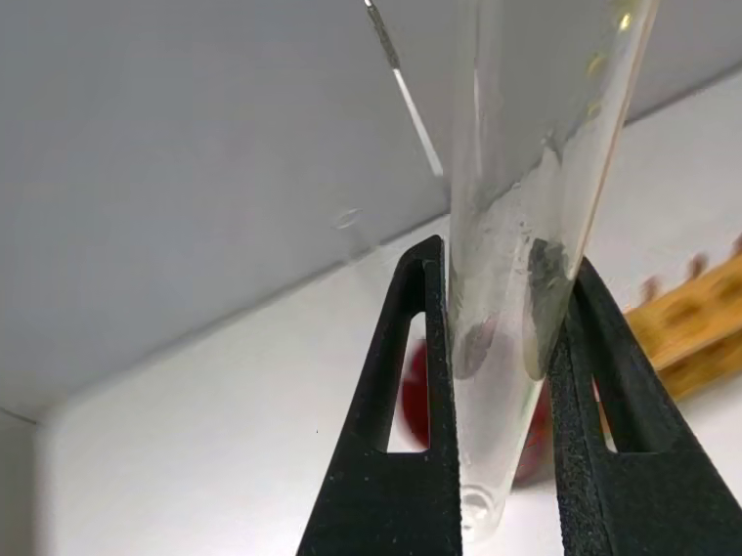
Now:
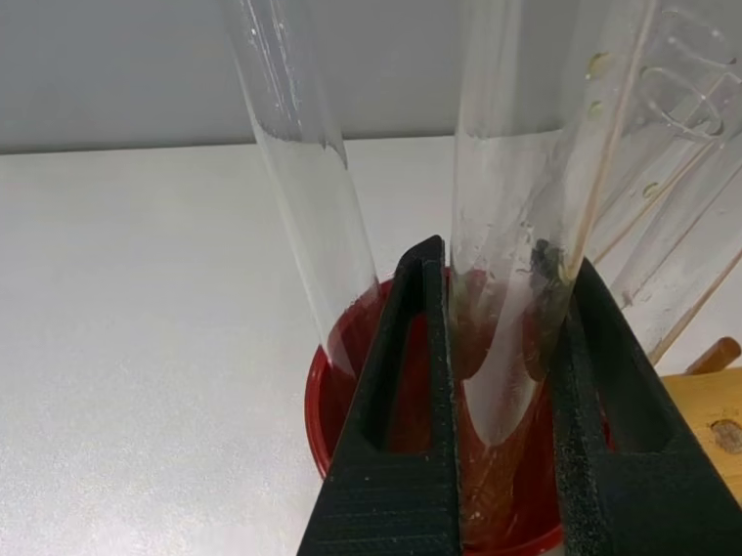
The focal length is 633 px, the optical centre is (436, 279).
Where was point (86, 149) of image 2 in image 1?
[256, 304]
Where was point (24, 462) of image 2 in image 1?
[296, 482]
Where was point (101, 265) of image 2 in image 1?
[291, 369]
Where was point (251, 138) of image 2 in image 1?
[340, 261]
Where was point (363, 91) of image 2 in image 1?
[391, 210]
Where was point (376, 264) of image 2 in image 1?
hidden
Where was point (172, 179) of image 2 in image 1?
[307, 304]
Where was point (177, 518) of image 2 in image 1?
hidden
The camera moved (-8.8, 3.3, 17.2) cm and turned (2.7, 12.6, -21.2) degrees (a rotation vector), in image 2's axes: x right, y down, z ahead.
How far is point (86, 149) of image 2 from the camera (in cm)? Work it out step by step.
Match in image 1: (256, 304)
Lens distortion: small
With the camera's turn undone = (256, 304) rotated by (-2.7, -12.6, 21.2) degrees = (94, 237)
Shift in y = 237 - 149 = 88 px
Pixels from centre = 237 - 279 = -42 px
Depth = (focal length · move down - pixels from centre · move ahead) / shift = (633 · 3.3 - (-42) · 17.2) / 88 = (2088.9 - (-722.4)) / 88 = 2811.3 / 88 = 31.9 cm
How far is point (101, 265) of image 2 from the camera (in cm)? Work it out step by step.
Match in image 1: (291, 369)
Lens distortion: small
With the camera's turn undone = (291, 369) rotated by (-2.7, -12.6, 21.2) degrees = (104, 317)
Shift in y = 317 - 265 = 52 px
Pixels from centre = 317 - 279 = 38 px
Depth = (focal length · move down - pixels from centre · move ahead) / shift = (633 · 3.3 - 38 · 17.2) / 52 = (2088.9 - 653.6) / 52 = 1435.3 / 52 = 27.6 cm
